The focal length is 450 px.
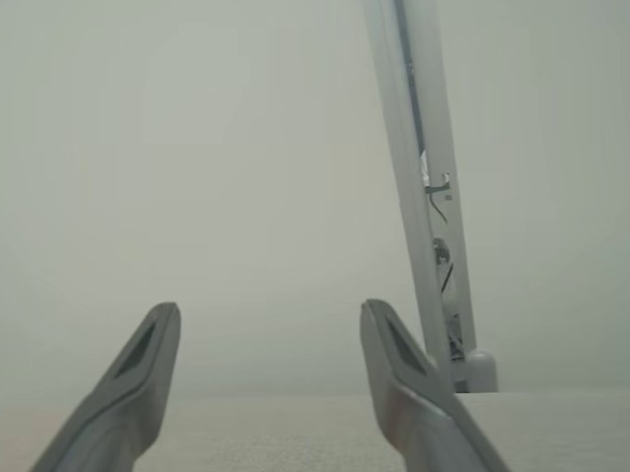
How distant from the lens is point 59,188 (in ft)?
2.405

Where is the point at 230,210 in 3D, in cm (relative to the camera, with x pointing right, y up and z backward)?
(-13.1, 3.8, -68.3)

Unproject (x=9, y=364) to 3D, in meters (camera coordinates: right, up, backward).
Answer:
(-0.650, -0.271, -0.870)

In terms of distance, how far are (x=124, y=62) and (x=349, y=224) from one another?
40.7 centimetres

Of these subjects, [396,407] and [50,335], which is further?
[50,335]

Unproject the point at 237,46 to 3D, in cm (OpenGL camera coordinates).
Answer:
(-10.7, 25.4, -62.1)

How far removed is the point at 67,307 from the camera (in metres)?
0.796

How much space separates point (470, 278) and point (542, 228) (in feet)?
0.350

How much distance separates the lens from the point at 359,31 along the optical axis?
589mm

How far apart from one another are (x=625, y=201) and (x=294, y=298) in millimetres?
437

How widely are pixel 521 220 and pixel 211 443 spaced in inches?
18.12

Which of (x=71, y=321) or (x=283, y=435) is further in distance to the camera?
(x=71, y=321)

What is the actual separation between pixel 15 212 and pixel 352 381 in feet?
2.182

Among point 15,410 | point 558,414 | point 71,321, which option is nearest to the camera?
point 558,414

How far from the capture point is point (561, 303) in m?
0.616

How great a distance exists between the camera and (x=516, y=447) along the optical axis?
1.018 ft

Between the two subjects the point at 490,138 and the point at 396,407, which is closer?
the point at 396,407

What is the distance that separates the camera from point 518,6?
1.786 feet

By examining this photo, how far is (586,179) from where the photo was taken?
57.2 cm

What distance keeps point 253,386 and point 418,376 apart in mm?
724

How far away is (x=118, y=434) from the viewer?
7.1 cm

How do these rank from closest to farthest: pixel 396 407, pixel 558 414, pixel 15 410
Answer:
pixel 396 407 < pixel 558 414 < pixel 15 410

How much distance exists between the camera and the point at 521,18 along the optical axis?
1.795 feet
